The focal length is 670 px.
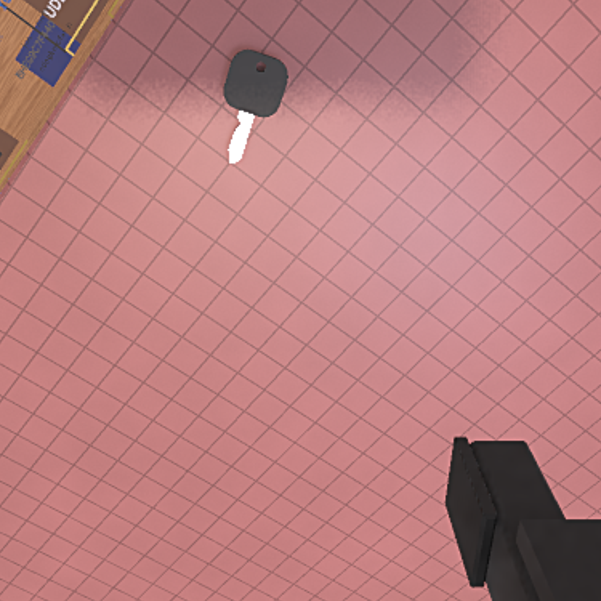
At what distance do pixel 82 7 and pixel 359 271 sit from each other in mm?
675

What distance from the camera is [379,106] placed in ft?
0.898

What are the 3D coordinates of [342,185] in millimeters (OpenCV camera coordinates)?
(18, -50, 289)

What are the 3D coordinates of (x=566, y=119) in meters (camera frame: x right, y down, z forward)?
(0.111, -0.076, 0.279)

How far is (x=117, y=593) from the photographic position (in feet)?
1.319

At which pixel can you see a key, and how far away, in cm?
(252, 92), 26.6 cm

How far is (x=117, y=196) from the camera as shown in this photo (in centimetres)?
28.7

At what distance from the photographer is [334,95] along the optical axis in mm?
271

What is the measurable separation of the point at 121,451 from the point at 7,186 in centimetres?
14.8

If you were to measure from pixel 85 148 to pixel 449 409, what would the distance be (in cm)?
21.7

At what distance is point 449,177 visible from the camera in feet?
0.948

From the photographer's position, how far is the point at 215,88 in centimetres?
26.8

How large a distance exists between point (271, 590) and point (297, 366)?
160 millimetres

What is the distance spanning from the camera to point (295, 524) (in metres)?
0.381

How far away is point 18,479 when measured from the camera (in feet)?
1.176
